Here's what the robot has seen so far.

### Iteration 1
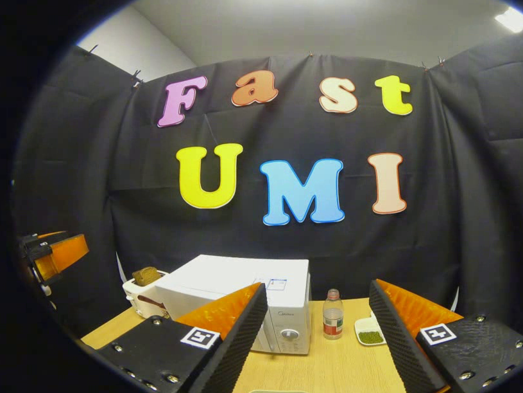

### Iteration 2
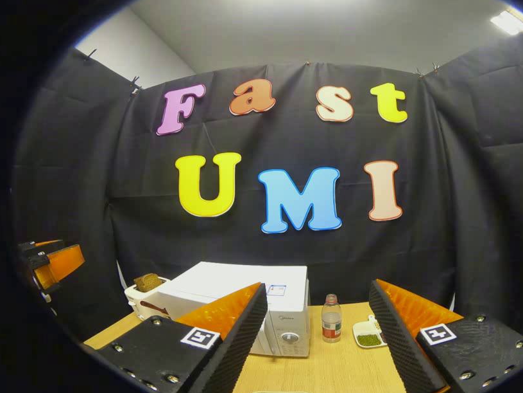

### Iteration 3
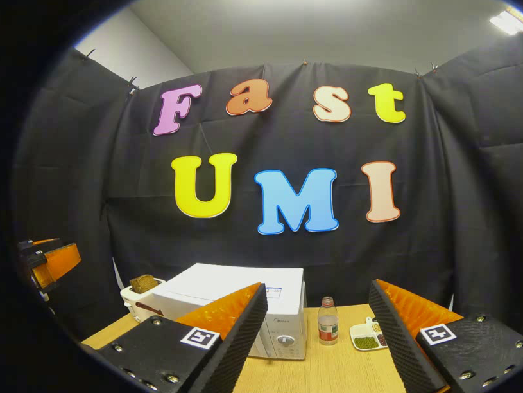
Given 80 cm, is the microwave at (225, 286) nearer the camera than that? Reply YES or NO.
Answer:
YES
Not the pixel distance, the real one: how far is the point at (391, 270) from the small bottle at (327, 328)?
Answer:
48.6 cm
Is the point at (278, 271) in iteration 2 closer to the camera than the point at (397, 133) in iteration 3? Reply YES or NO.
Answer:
YES
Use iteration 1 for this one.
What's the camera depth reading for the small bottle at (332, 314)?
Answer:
43.7 cm
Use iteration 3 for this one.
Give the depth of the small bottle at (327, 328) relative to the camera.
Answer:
43.5 cm
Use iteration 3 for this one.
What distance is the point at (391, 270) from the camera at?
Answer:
71.6 cm
